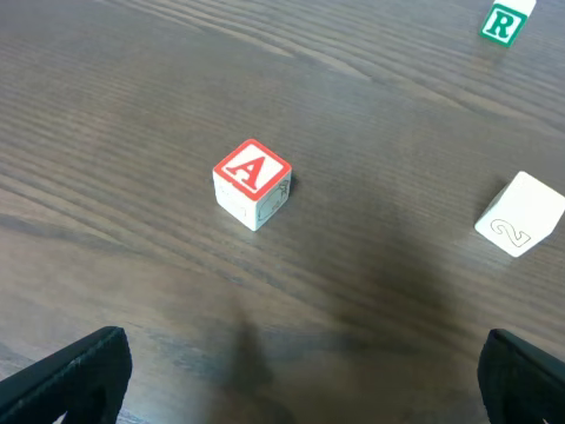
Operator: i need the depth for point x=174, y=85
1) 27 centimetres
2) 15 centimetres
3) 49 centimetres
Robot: 1
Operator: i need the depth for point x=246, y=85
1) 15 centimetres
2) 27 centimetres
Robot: 2
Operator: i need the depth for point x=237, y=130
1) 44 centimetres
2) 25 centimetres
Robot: 2
